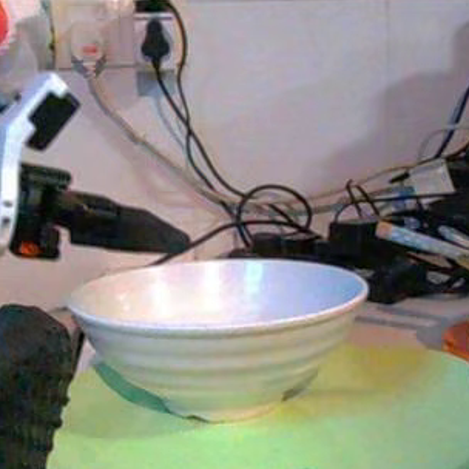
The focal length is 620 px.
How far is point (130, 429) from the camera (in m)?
0.317
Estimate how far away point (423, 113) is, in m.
0.864
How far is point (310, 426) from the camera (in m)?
0.311
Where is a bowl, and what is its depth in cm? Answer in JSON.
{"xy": [213, 329], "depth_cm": 26.5}
